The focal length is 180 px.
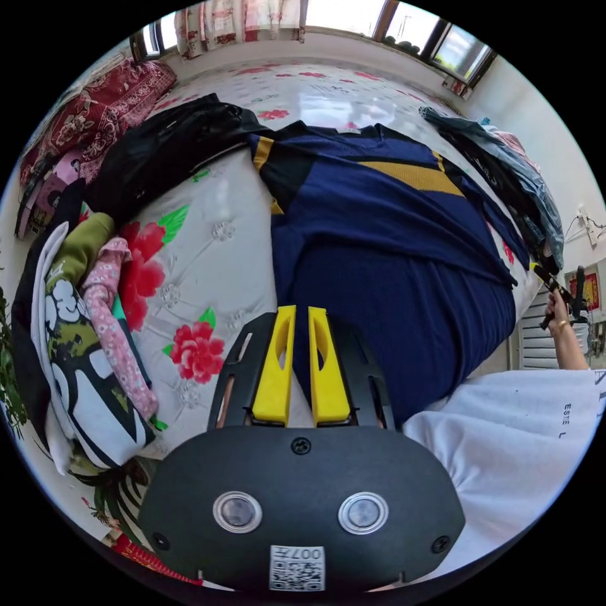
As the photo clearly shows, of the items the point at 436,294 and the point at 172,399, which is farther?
the point at 436,294

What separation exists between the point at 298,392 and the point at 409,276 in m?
0.206

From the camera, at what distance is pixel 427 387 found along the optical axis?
20.3 cm

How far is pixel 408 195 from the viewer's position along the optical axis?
0.757 ft

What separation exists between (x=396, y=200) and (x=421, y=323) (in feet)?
0.638

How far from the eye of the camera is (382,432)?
4.8 centimetres

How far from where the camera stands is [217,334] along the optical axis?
0.628 ft

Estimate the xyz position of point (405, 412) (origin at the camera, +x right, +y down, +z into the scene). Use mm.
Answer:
(142, 147, 204)

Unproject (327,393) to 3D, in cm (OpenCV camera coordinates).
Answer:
(0.9, 3.5, 6.9)

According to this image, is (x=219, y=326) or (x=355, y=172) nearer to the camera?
(x=219, y=326)

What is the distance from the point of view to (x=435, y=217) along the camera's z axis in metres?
0.227

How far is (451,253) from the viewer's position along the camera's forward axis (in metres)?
0.224

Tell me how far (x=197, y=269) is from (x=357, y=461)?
24.2 cm

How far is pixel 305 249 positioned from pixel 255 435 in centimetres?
19.6

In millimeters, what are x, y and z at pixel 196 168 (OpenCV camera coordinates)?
(-192, -244, 216)

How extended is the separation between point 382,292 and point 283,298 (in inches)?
4.80

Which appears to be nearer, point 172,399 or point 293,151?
point 172,399

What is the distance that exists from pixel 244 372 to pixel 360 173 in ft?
1.052

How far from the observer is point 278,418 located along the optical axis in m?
0.060

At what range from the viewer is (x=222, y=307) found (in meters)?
0.197

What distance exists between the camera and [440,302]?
214mm
